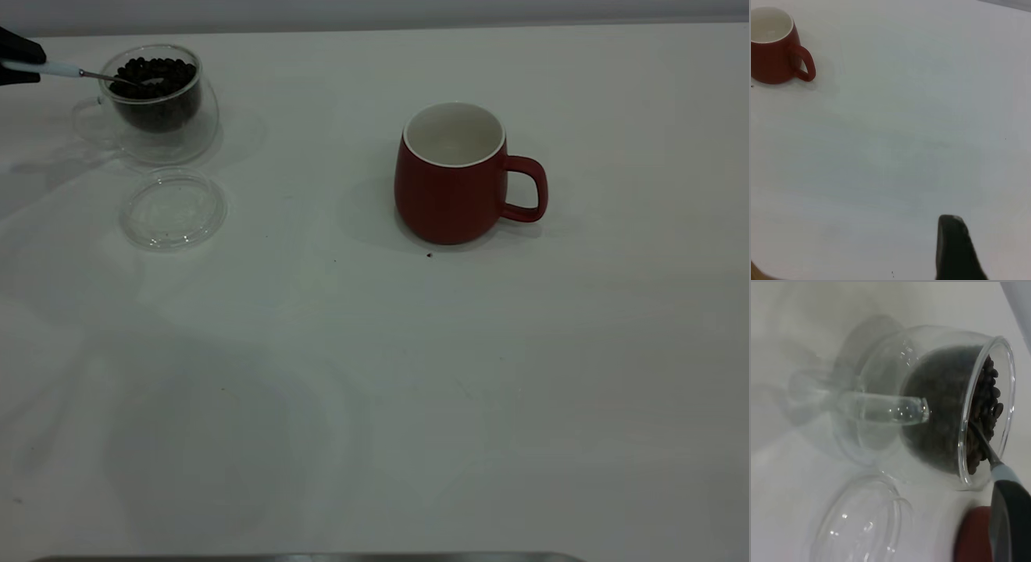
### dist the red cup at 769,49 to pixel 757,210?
22.9 cm

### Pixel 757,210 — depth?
46.7 cm

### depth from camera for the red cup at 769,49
51.0 cm

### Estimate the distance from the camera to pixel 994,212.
51.0 cm

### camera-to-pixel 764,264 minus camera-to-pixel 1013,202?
-8.7 cm

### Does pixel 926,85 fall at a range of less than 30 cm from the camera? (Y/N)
N

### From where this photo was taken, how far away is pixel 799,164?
50.9 cm

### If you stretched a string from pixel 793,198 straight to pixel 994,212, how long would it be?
28.2 cm

